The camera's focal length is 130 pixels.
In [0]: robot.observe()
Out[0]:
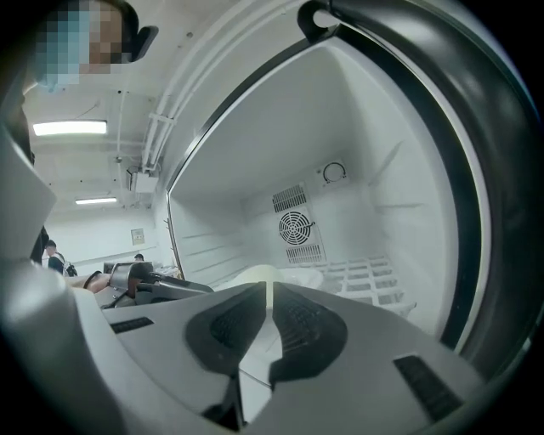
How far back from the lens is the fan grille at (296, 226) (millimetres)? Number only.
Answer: 291
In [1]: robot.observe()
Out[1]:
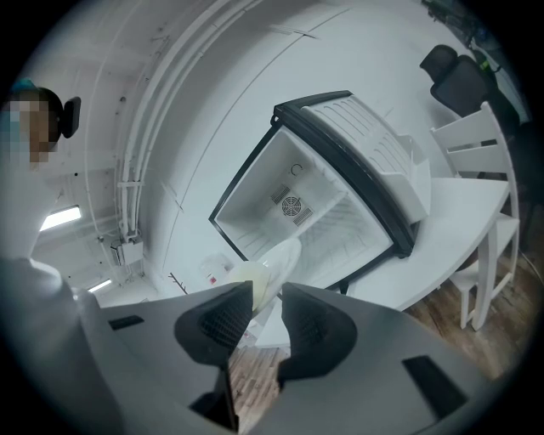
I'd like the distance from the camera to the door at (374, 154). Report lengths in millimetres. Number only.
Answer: 253
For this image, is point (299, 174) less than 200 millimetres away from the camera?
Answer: No
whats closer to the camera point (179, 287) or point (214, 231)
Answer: point (214, 231)
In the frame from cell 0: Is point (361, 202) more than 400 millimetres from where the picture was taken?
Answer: No
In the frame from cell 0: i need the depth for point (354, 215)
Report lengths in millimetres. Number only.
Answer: 227
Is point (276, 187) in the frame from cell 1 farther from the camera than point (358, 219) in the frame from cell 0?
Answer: Yes
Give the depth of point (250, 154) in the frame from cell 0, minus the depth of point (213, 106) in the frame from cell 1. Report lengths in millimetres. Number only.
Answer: -818
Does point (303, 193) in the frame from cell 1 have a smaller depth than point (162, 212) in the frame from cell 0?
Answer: Yes
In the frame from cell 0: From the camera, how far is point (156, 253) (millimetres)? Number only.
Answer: 2970
